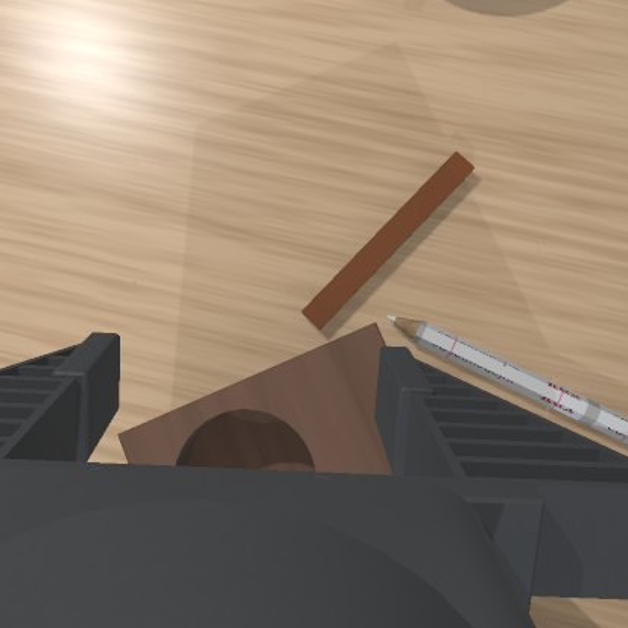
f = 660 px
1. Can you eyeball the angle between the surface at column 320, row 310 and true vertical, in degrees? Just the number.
89
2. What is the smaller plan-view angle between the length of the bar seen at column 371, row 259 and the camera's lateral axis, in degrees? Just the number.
46
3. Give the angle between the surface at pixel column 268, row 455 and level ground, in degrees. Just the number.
0
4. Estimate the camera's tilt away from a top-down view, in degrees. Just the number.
5
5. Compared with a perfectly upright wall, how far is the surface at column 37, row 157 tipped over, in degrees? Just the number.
90
